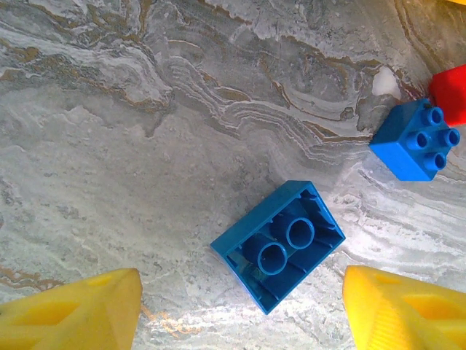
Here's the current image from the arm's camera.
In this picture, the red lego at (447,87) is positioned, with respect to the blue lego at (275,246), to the right.
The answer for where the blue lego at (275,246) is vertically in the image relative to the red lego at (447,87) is down.
